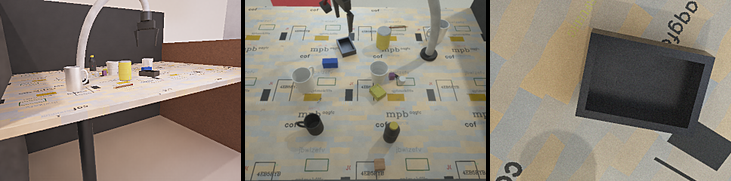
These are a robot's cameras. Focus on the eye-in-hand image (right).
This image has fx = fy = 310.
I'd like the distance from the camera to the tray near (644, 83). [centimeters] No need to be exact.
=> About 31 centimeters
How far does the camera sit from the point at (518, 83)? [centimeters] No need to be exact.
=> About 31 centimeters
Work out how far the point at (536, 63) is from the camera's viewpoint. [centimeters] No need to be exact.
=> About 31 centimeters
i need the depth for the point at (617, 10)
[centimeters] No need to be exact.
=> About 29 centimeters
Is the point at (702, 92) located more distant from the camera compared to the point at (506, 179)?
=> No
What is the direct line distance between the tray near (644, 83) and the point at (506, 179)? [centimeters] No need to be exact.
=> About 18 centimeters
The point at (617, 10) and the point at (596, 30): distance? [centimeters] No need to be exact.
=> About 3 centimeters
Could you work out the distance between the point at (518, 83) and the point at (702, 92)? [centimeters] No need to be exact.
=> About 18 centimeters
